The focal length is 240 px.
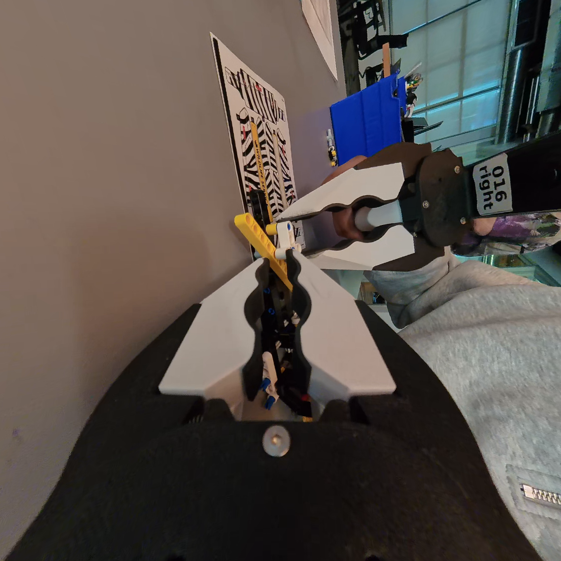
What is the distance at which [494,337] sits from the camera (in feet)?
0.838

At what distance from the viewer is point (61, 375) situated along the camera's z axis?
0.240ft

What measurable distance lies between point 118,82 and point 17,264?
78 mm

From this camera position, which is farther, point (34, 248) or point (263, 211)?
point (263, 211)

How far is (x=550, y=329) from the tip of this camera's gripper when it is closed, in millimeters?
294

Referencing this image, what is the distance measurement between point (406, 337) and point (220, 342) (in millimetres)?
321

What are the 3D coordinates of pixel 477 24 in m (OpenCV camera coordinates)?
(3.890, -5.051, 4.653)

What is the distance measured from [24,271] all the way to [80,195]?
29mm

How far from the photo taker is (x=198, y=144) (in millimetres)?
128

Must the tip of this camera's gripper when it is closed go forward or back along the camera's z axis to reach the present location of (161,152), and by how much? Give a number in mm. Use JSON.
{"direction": "back", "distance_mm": 45}

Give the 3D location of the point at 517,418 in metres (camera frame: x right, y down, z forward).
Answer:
(0.200, 0.116, 0.198)

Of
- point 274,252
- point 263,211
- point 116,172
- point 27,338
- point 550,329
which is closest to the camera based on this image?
point 27,338

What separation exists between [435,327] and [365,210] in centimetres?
20.7

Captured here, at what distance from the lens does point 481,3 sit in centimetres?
450.8

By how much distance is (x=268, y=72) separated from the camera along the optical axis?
203mm

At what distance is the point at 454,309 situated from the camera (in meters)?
0.317

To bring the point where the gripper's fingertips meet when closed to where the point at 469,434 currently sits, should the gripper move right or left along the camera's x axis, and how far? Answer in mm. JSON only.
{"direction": "right", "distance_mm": 44}

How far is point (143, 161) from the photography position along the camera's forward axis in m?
0.100

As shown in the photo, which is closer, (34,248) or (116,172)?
(34,248)

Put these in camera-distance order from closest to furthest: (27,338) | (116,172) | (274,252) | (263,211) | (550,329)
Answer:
1. (27,338)
2. (116,172)
3. (274,252)
4. (263,211)
5. (550,329)

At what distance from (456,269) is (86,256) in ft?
1.473

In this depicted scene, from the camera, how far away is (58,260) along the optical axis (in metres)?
0.074

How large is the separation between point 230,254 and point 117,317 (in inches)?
2.92

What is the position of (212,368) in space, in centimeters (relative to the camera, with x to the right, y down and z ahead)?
(-2.0, 2.6, 6.9)

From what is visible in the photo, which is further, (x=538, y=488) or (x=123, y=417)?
(x=538, y=488)

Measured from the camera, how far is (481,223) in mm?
2100

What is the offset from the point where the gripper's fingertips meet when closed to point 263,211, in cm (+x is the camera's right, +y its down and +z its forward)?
(-1.3, -3.6, 2.2)
